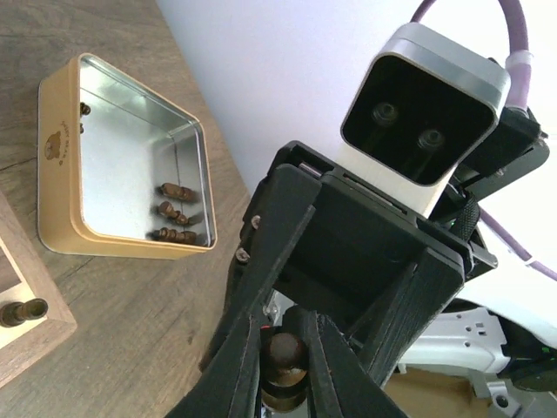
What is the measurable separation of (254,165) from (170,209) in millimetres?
305

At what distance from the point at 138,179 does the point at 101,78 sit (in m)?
0.12

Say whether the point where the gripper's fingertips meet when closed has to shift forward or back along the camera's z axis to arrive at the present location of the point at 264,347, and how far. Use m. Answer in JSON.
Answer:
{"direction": "back", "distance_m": 0.020}

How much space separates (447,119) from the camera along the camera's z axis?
111mm

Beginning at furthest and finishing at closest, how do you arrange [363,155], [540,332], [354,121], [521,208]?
[521,208], [540,332], [363,155], [354,121]

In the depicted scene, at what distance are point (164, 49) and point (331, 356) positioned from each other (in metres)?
0.59

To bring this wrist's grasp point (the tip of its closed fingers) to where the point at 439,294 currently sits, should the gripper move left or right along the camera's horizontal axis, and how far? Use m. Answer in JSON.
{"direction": "right", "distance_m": 0.057}

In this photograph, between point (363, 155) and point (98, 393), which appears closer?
point (363, 155)

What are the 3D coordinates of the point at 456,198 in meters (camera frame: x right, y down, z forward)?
(0.114, -0.009, 0.222)

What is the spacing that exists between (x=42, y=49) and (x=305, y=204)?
36.6cm

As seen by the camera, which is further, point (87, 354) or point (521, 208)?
point (521, 208)

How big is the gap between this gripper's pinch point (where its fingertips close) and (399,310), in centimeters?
4.5

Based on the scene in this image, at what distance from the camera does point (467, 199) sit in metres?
0.22

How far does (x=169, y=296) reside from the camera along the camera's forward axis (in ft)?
1.33

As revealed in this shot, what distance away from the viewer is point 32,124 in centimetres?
31.2

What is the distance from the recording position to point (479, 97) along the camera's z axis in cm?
10.1

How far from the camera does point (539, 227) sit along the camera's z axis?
0.64 m

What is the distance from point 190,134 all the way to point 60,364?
30.6cm

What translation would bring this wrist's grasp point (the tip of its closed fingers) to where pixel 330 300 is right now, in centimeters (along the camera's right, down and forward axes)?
(2.3, 0.8, 7.2)

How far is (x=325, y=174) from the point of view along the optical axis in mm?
147

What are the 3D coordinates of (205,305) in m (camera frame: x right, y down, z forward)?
(-0.103, 0.126, 0.462)

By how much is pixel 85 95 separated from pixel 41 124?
0.07 meters

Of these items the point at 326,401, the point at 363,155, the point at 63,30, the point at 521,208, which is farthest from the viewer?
the point at 521,208

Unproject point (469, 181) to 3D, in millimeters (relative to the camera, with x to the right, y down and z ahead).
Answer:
(120, -19, 217)

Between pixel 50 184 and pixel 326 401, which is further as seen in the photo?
pixel 50 184

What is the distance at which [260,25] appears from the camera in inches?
23.06

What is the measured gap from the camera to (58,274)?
0.972 feet
